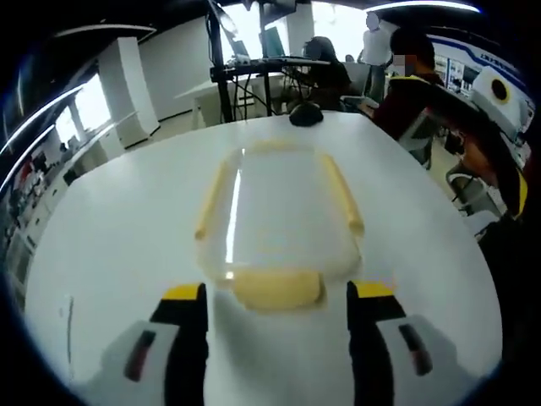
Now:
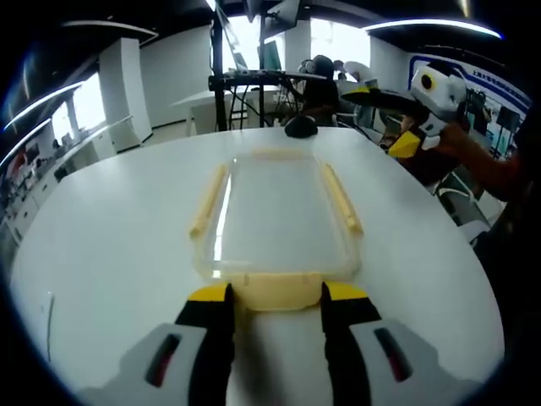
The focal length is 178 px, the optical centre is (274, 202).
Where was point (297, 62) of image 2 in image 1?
[300, 46]
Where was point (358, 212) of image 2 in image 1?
[360, 206]
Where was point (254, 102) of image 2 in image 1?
[259, 88]
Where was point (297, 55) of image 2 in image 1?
[301, 39]
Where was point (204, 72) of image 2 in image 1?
[206, 62]
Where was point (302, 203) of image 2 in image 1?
[304, 198]
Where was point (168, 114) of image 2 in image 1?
[174, 106]
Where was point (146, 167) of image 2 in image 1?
[153, 166]
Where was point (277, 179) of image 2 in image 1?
[280, 173]
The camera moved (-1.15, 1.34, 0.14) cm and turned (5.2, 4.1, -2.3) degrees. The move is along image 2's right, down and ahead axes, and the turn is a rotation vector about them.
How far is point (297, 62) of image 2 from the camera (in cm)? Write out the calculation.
Match in image 1: (300, 46)
Lens distortion: too large to triangulate
Depth ≈ 363.1 cm
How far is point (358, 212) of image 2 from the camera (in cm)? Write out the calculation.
Match in image 1: (360, 206)
Lens distortion: too large to triangulate
Depth ≈ 18.1 cm
